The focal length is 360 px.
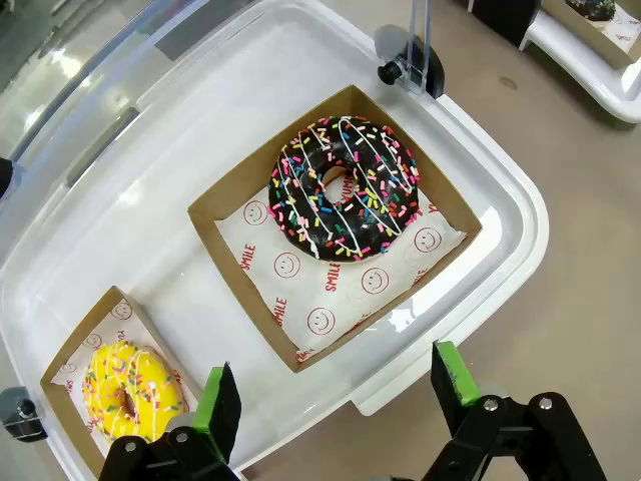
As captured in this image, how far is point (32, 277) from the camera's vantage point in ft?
0.953

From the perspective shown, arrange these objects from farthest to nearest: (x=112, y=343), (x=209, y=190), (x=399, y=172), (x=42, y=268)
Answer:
1. (x=42, y=268)
2. (x=112, y=343)
3. (x=209, y=190)
4. (x=399, y=172)

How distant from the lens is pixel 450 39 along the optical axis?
0.852ft

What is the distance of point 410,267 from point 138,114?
0.835ft

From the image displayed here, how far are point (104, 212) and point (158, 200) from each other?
0.062 meters

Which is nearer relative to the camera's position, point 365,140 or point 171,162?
point 365,140

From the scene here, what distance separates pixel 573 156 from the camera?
23.0cm

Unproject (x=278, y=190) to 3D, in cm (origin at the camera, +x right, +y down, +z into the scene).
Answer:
(-2.5, -3.3, 21.8)

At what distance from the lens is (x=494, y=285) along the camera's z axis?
20.7 cm

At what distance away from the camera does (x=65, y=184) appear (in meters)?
0.279

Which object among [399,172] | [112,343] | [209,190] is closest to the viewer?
[399,172]

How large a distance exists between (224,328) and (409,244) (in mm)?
139

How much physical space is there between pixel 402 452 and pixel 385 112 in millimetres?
231

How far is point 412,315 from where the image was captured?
22.0 centimetres

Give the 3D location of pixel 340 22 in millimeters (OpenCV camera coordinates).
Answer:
(16, -176, 250)

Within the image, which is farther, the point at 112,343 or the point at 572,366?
the point at 112,343

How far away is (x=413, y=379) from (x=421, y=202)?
110 millimetres

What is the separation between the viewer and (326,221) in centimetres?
20.9

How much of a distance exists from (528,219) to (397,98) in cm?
12.1

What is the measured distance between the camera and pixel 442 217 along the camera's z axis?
0.220 meters

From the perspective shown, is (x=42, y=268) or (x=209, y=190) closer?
(x=209, y=190)

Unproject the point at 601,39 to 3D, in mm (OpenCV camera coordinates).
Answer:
(244, -178, 206)

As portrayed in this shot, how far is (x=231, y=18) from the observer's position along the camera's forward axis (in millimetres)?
262
